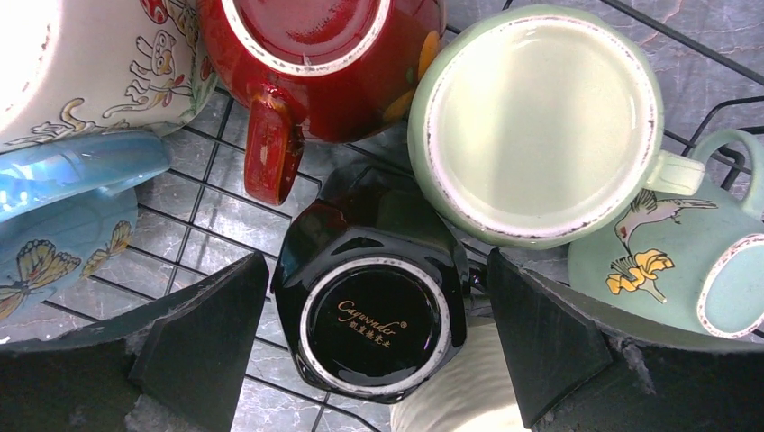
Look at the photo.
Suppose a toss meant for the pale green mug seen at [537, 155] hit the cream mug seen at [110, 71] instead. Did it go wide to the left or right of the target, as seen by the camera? Left.
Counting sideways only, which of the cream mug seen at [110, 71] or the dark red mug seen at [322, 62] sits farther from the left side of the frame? The dark red mug.
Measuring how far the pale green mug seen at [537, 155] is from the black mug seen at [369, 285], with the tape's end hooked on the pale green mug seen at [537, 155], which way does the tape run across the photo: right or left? Left.
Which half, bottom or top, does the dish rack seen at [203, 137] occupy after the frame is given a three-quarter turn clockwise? Bottom.
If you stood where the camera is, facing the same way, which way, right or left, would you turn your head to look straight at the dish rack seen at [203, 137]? Left.
